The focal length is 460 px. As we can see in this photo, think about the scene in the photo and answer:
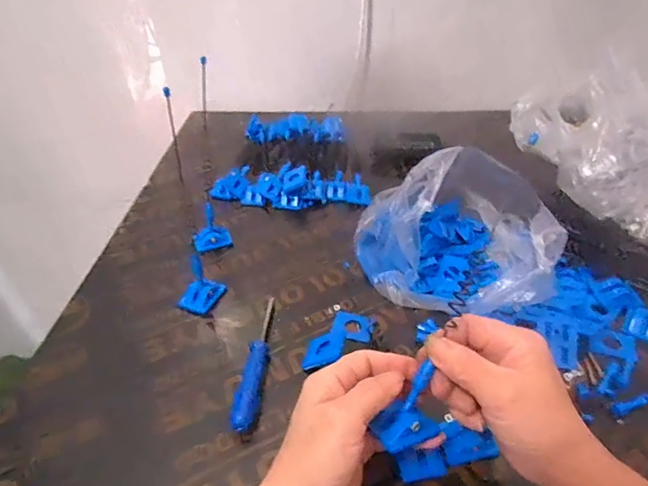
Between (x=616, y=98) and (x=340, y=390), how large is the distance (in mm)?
644

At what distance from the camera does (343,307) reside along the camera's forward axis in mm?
497

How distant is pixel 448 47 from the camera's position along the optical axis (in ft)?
2.768

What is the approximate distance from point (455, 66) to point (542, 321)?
0.571 meters

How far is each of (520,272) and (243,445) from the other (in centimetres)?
32.8

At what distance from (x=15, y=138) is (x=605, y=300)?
1.288 m

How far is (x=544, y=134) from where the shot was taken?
687 mm

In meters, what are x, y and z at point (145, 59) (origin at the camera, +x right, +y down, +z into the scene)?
(-0.421, -0.433, 1.082)

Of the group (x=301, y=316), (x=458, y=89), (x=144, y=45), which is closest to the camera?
(x=301, y=316)

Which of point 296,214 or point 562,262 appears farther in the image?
point 296,214

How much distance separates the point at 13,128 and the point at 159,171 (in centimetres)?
63.7

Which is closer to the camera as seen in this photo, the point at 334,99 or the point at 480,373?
the point at 480,373

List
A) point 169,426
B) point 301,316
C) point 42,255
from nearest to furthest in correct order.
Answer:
point 169,426 → point 301,316 → point 42,255

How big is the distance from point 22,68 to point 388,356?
3.660ft

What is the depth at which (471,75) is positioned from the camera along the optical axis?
84.3cm

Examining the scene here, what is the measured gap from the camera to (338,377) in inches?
12.13

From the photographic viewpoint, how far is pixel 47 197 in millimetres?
1263

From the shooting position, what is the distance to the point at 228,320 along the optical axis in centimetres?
48.8

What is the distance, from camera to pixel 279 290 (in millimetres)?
522

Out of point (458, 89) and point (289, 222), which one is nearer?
point (289, 222)

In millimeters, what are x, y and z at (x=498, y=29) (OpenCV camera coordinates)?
(296, -362, 776)

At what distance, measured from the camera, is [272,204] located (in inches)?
25.52

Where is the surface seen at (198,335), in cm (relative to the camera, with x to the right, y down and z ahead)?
(-12.9, 9.5, 47.0)
